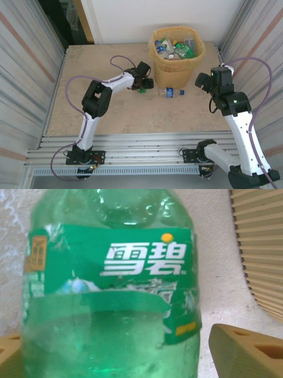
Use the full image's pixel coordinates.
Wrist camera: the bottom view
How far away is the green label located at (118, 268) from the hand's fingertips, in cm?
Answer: 5.0 centimeters.
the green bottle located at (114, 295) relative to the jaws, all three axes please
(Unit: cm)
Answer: 0.4 centimeters to the left, 3.9 centimeters up and 2.3 centimeters back.
